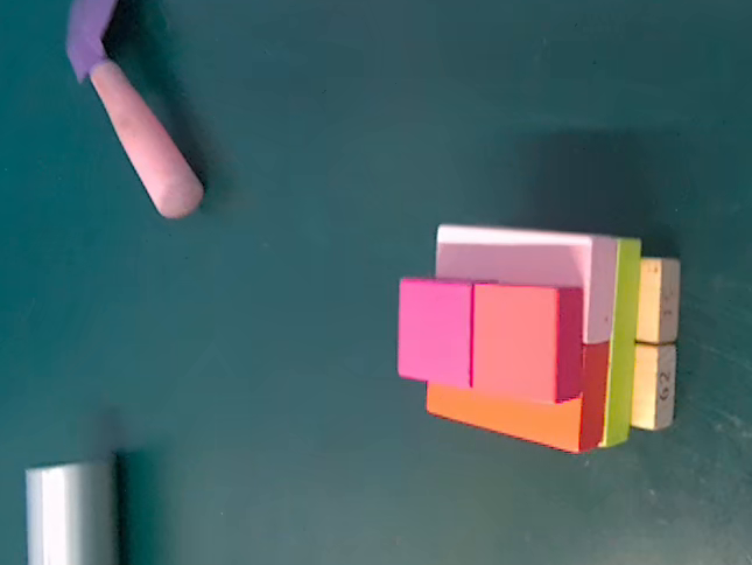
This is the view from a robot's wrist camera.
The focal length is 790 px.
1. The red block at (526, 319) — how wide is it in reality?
0.032 m
